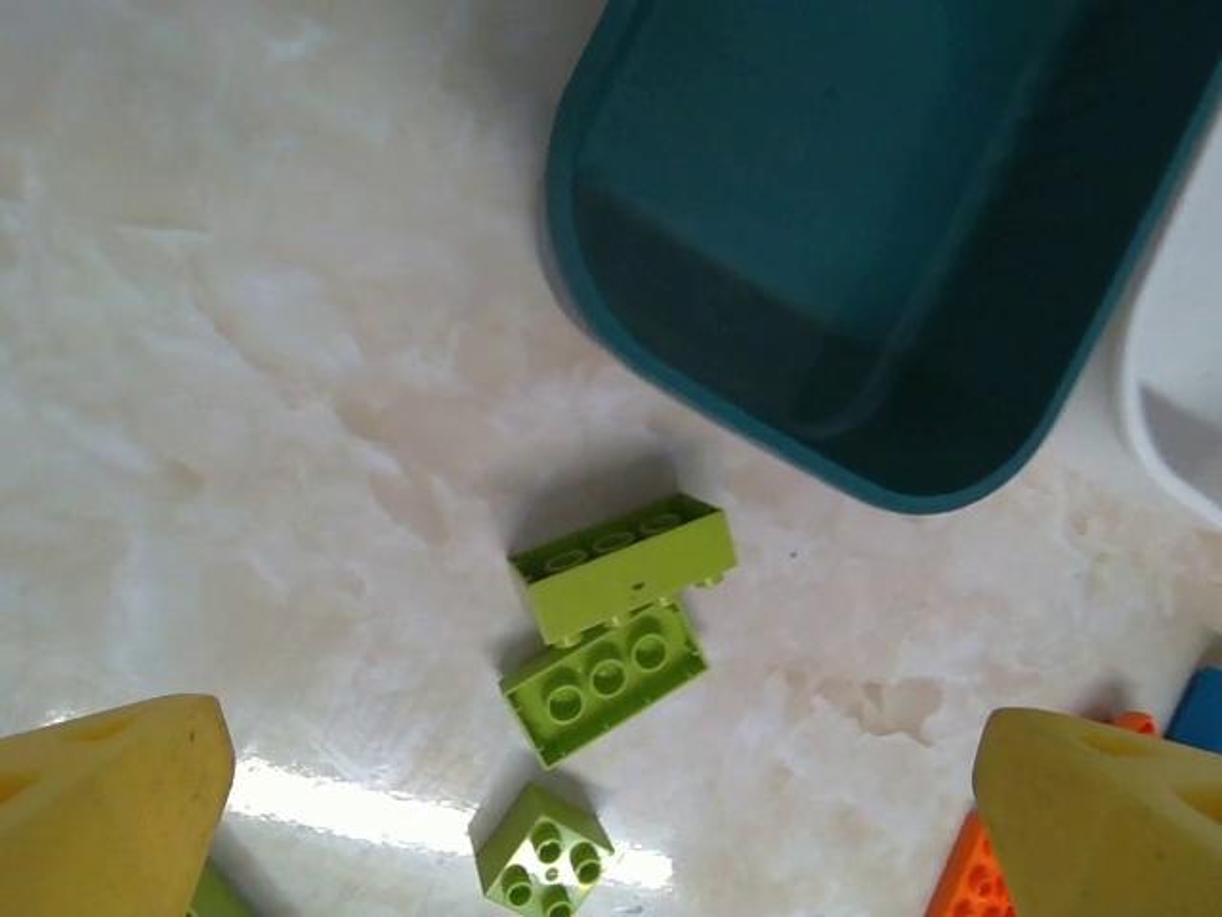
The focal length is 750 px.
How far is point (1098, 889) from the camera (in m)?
0.073
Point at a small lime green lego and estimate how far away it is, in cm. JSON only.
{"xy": [214, 889], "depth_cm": 21.7}
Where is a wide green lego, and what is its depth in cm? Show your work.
Pixel: (596, 574)
Opposite edges: (531, 605), (728, 529)
Size in the image = sqrt((728 - 531)^2 + (605 - 529)^2) = 211 px
Actual size ≈ 6.3 cm
Distance = focal length * actual size / size in the image = 750 * 6.3 / 211 = 22.4 cm
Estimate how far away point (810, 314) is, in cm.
25.7
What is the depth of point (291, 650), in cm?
22.4
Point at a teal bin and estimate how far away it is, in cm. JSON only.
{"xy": [860, 224], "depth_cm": 25.8}
